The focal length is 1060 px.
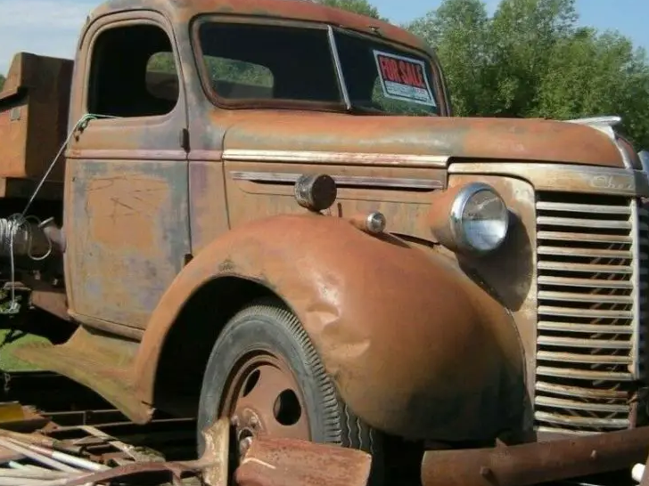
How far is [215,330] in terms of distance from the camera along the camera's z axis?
13.0 feet

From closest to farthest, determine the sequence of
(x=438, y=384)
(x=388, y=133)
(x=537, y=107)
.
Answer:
(x=438, y=384) < (x=388, y=133) < (x=537, y=107)

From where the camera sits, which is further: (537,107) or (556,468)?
(537,107)

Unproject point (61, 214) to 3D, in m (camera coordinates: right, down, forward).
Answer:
(-1.36, -0.15, 5.47)

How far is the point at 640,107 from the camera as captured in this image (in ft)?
79.3

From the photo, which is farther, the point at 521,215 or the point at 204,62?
the point at 204,62

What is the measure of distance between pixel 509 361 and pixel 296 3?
87.7 inches

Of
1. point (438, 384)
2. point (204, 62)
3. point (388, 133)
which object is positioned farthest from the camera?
point (204, 62)

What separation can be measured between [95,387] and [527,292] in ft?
6.41

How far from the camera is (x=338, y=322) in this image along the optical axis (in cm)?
289

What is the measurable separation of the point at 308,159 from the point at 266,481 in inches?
47.6

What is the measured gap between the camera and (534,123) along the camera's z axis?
327 centimetres

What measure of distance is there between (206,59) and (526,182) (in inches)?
65.5

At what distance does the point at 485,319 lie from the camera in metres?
3.06

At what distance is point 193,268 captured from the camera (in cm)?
359

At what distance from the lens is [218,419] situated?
3384mm

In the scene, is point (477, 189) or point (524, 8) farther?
point (524, 8)

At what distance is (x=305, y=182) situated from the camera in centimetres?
343

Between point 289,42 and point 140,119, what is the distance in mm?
711

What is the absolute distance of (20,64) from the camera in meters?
5.19

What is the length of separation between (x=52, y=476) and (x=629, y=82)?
22.2 m

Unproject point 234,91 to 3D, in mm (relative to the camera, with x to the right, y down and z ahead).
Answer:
(-366, -615, 4296)

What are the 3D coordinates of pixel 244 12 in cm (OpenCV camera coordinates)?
(-34, -97, 449)
